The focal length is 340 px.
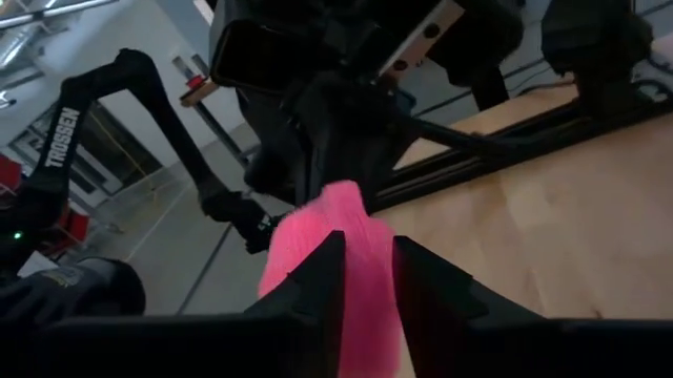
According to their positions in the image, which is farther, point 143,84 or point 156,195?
point 156,195

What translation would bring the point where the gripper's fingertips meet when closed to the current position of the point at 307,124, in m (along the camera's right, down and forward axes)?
(-0.027, -0.053, 0.067)

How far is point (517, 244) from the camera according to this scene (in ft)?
1.264

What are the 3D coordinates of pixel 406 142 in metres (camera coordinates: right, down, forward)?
(0.035, -0.025, 0.175)

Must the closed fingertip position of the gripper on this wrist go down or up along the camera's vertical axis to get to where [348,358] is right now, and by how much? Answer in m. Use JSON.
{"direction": "down", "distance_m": 0.030}

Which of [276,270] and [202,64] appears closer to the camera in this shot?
[276,270]

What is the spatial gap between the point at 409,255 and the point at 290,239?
0.141 feet

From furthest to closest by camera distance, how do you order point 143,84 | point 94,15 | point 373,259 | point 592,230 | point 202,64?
point 94,15 → point 202,64 → point 143,84 → point 592,230 → point 373,259

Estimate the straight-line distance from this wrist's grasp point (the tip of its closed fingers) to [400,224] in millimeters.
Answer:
422

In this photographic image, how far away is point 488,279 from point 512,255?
0.039 metres

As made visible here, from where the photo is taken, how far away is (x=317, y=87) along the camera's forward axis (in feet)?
0.539

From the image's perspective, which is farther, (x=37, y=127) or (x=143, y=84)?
(x=37, y=127)

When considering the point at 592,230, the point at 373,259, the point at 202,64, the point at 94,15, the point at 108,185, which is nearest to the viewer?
the point at 373,259

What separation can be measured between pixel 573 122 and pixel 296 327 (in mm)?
543

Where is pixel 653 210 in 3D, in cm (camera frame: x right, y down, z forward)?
(30.9, 2.0, 33.1)

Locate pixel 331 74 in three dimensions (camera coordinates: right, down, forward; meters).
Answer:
(-0.003, -0.055, 0.161)

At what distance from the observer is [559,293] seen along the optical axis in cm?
32.0

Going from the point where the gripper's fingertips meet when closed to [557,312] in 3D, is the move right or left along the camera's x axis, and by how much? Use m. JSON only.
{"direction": "right", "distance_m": 0.190}

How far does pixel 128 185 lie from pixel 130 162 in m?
0.352

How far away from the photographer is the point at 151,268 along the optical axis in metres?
3.105

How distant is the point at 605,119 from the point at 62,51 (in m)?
5.993

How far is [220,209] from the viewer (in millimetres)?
620

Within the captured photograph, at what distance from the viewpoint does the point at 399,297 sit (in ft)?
0.328

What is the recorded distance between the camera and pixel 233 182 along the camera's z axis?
11.132ft

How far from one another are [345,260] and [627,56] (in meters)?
0.451

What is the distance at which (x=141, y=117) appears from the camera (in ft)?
16.238

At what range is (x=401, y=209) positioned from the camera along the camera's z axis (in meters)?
0.547
